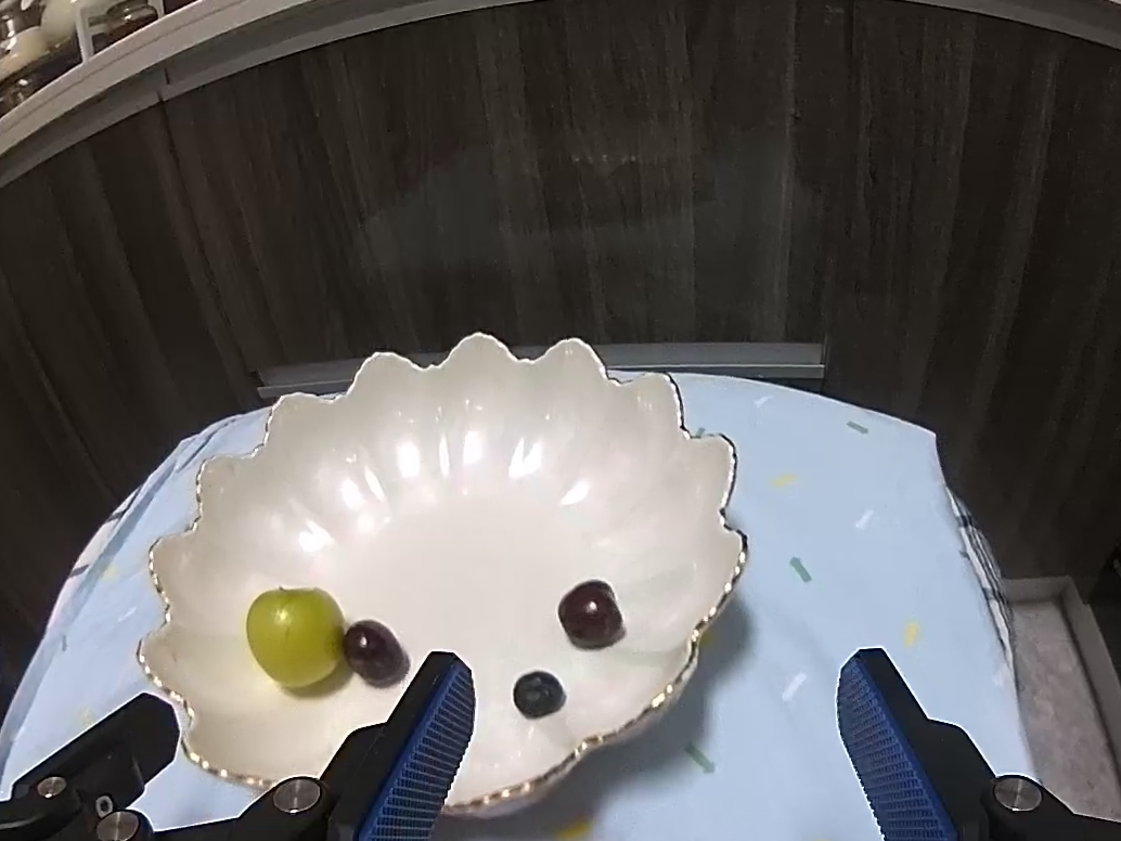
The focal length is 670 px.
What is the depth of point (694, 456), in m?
0.311
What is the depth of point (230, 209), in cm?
48.6
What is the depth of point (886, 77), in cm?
41.0
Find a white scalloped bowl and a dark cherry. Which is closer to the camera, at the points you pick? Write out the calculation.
White scalloped bowl: at (449, 497), depth: about 36.9 cm
Dark cherry: at (588, 610), depth: about 28.4 cm
Comparison: 28.4 < 36.9
Closer: dark cherry
